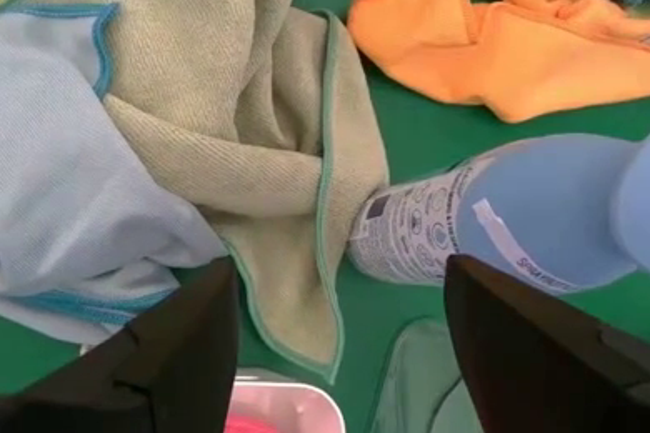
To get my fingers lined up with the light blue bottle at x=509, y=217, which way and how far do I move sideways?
6.5 centimeters right
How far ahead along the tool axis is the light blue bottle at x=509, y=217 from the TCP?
7.5 centimeters
